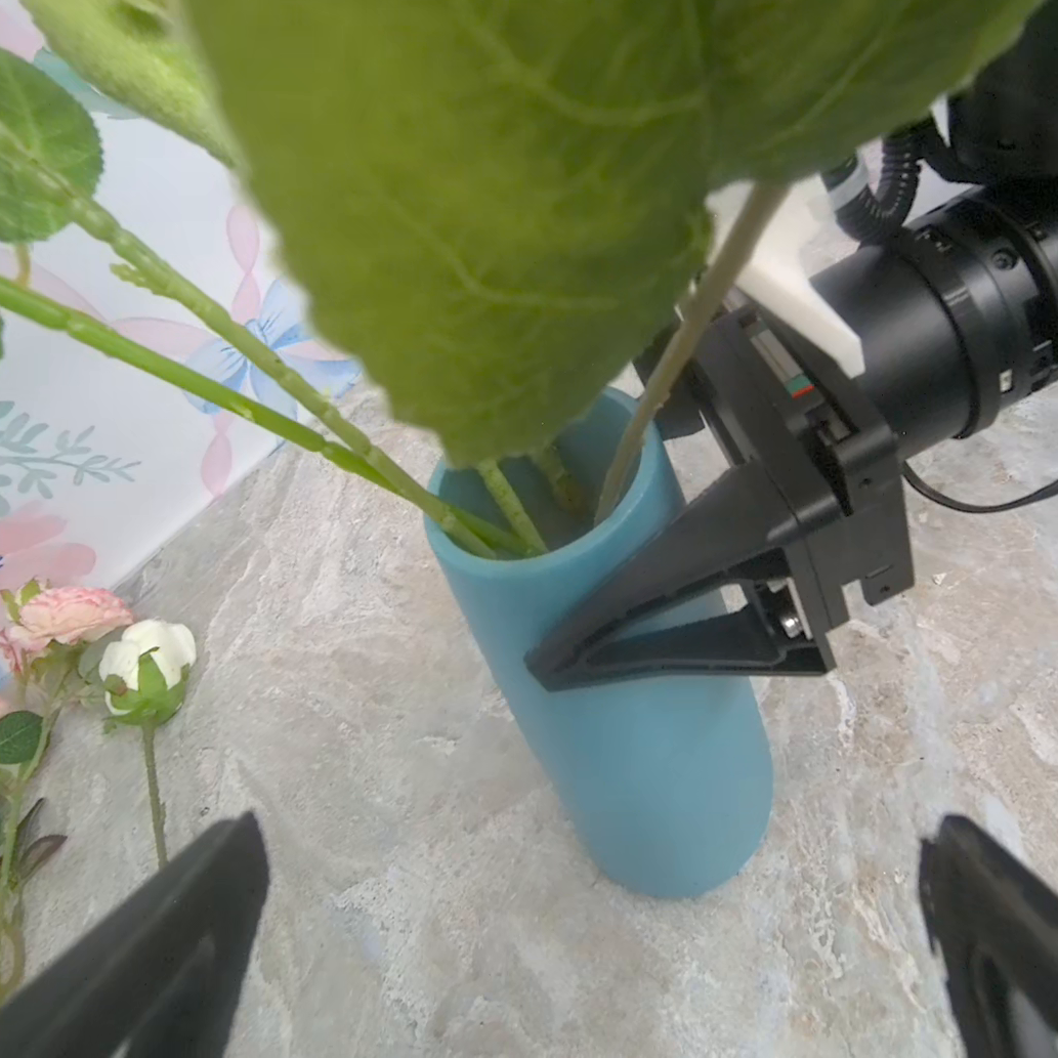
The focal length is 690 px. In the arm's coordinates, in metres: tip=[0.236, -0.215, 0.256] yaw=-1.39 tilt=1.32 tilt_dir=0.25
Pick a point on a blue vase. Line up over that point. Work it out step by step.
Blue vase: pixel (636, 733)
Where the gripper would land: below the picture
Error right in the picture ≈ -0.009 m
Error up in the picture ≈ 0.074 m
Picture right, in the arm's axes = (cos(yaw), sin(yaw)) = (cos(-1.39), sin(-1.39)) = (0.180, -0.984)
Picture up, in the arm's axes = (-sin(yaw), cos(yaw)) = (0.984, 0.180)
Move = error right × picture right + error up × picture up = -0.009 × (0.180, -0.984) + 0.074 × (0.984, 0.180) = (0.071, 0.022) m
New position = tip + move = (0.236, -0.215) + (0.071, 0.022) = (0.307, -0.193) m
Distance to move = √(0.071² + 0.022²) = 0.074 m
Already lined up (within 0.02 m)? 0.074 ≥ 0.02, so no
